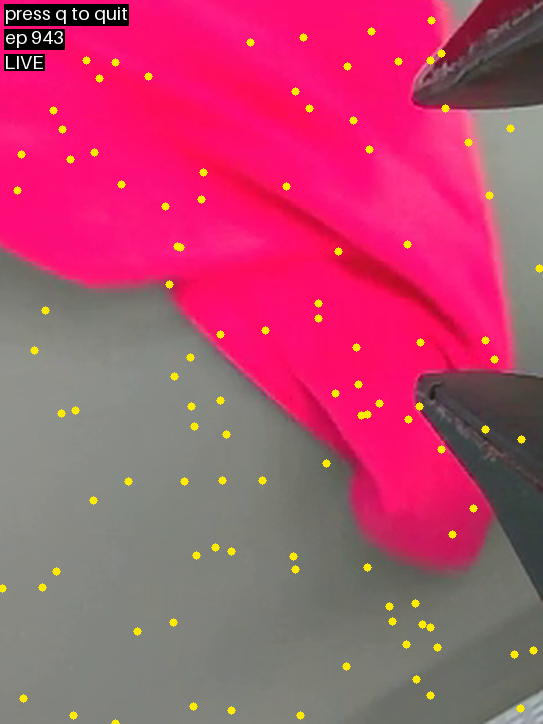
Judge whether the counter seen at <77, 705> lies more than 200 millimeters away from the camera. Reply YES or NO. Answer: YES
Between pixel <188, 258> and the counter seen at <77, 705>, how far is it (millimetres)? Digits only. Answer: 185
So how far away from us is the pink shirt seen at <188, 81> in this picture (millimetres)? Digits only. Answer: 329
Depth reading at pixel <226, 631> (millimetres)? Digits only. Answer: 366
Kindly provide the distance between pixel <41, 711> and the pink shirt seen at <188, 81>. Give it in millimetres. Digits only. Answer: 258
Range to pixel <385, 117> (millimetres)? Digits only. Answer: 324
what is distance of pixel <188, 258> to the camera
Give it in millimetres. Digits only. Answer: 336
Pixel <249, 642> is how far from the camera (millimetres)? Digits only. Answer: 366
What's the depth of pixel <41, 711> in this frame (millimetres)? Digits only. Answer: 374
